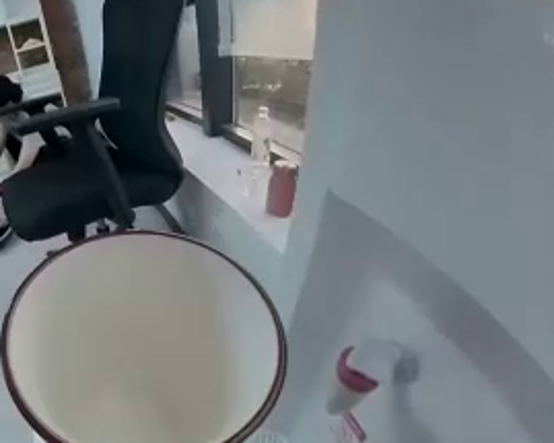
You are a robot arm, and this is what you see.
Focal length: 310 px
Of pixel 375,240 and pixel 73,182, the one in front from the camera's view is pixel 375,240.
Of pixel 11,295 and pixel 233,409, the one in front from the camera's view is pixel 233,409.
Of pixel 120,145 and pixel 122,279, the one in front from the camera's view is pixel 122,279.
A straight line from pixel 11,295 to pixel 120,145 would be 80 cm long.
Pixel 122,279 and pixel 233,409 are 6 cm apart.
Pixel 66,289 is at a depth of 8 cm.
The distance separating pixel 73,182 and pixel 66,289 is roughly 88 cm.
